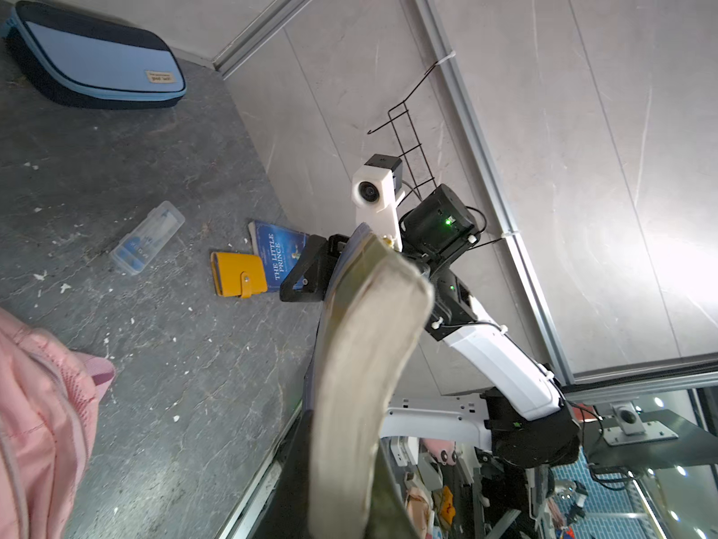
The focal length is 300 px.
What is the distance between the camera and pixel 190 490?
0.38 meters

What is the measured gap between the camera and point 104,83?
1.278ft

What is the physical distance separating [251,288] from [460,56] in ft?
1.98

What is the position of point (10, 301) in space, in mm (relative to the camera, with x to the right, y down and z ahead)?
(-354, 31, 280)

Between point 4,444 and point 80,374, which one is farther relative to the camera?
point 80,374

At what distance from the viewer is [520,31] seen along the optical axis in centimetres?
57.9

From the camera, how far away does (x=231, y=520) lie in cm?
42.2

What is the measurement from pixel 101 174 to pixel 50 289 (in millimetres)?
166

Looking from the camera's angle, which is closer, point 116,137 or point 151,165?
point 116,137

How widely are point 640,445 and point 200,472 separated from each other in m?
0.82

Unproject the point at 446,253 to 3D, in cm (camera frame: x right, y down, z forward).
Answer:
(9.7, -1.8, 35.0)

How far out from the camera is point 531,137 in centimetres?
63.0

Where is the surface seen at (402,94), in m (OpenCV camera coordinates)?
(0.094, -0.367, 0.666)

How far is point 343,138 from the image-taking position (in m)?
0.73

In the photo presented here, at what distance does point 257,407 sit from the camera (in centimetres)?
51.9

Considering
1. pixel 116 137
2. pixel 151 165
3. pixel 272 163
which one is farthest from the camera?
pixel 272 163

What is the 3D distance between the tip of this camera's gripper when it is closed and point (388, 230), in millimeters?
216

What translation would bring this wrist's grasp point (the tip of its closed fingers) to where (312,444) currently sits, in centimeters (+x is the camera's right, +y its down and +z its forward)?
(-0.2, -1.3, -3.3)

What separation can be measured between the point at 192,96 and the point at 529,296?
0.84 meters

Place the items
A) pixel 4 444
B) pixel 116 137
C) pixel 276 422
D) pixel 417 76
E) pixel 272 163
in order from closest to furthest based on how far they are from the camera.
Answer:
pixel 4 444
pixel 116 137
pixel 276 422
pixel 417 76
pixel 272 163

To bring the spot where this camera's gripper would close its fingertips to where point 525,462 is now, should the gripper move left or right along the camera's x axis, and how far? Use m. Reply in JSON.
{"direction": "right", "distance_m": 0.241}

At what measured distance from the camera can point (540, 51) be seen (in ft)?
1.91

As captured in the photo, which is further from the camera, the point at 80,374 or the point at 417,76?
the point at 417,76

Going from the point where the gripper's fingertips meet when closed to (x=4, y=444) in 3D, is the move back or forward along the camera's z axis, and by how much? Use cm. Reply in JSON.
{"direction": "forward", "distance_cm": 12.5}

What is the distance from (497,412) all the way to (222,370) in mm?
435

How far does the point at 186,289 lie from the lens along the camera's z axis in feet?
1.50

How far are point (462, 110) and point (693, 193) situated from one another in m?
0.44
